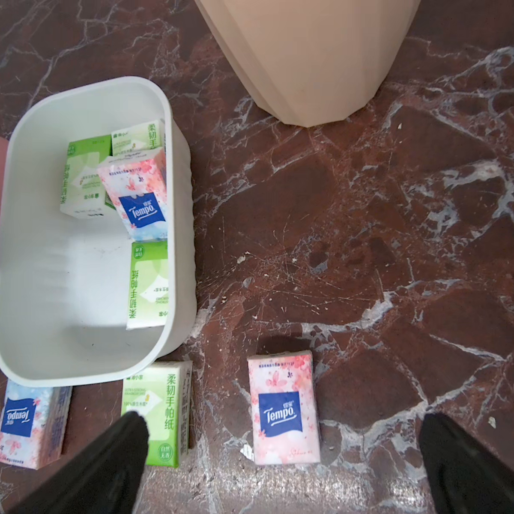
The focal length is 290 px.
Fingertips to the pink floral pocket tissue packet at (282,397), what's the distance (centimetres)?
14 centimetres
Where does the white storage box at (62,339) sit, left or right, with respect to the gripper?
Left
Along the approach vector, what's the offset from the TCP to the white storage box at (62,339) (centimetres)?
16 centimetres
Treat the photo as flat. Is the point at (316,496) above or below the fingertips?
Below
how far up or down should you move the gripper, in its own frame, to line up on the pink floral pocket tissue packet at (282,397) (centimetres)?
Down 10 centimetres
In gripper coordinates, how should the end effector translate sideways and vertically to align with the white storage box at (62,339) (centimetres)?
Left 22 centimetres and down 11 centimetres
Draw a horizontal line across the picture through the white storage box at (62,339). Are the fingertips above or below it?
Below
